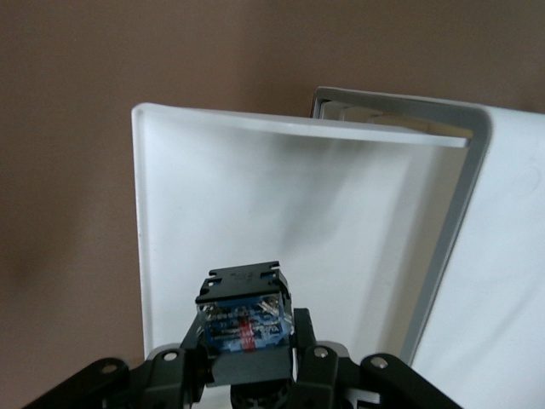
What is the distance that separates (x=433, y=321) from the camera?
21.6 centimetres

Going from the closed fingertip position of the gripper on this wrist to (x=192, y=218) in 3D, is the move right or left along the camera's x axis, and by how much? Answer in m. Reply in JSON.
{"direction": "left", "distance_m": 0.047}

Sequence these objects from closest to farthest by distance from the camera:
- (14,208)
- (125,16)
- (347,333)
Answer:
(347,333)
(125,16)
(14,208)

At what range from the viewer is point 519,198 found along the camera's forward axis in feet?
0.635

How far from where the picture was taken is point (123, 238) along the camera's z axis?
0.450m

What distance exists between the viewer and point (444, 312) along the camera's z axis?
21.6cm

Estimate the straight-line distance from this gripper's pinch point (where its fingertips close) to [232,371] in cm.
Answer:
3.6

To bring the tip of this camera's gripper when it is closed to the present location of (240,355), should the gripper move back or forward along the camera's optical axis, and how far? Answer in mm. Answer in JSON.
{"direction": "back", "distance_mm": 37}

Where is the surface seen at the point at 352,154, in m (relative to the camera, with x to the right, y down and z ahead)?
(0.054, -0.036, 0.231)

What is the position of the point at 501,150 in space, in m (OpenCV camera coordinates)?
(0.120, -0.029, 0.172)

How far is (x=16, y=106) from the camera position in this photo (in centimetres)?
36.5

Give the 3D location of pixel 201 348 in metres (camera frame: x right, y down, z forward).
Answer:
(-0.029, 0.056, 0.128)

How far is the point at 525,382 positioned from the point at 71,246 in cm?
54.6

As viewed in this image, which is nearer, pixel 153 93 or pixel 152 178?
pixel 152 178

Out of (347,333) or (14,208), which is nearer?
(347,333)

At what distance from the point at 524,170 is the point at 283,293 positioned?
0.518 feet

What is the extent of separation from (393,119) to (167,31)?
0.272 meters

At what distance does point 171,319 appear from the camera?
0.268 metres

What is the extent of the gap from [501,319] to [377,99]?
0.196 metres

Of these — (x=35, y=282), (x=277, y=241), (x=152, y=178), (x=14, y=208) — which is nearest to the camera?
(x=152, y=178)

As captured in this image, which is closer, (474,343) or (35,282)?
(474,343)

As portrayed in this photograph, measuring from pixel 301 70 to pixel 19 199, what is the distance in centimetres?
38.5

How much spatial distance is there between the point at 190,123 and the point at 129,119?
237 mm

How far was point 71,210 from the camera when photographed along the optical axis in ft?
1.384

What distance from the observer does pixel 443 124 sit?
20.0 centimetres

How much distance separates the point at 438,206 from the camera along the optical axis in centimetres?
21.9

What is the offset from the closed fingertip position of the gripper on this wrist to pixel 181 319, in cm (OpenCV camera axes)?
(-6.6, 3.5, 10.9)
